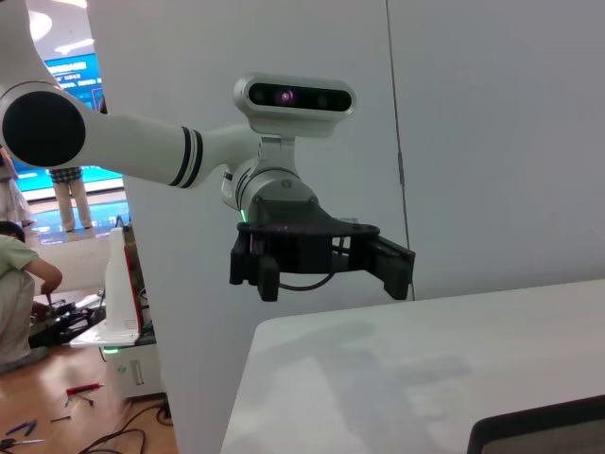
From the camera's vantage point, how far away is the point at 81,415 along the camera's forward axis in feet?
6.913

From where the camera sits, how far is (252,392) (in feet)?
1.946

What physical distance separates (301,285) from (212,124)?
0.826 ft

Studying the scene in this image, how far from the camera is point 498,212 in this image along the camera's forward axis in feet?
2.534

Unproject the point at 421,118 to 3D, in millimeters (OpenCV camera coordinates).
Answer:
(146, -144, 747)

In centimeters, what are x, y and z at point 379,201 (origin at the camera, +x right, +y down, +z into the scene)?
(9.6, -3.7, 77.4)

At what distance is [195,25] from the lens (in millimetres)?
733

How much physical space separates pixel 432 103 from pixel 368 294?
0.273 metres

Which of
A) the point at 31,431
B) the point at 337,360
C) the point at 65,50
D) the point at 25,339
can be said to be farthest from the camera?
the point at 65,50

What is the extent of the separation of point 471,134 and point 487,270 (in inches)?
7.36

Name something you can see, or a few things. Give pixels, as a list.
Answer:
- case [544, 430]

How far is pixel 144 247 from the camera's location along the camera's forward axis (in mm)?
814

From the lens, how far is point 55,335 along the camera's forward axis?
9.405 ft

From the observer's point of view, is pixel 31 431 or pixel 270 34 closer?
pixel 270 34

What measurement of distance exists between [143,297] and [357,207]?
1.524 m

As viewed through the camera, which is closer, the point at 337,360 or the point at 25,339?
the point at 337,360

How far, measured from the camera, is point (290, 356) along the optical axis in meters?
0.667

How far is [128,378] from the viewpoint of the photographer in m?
2.100
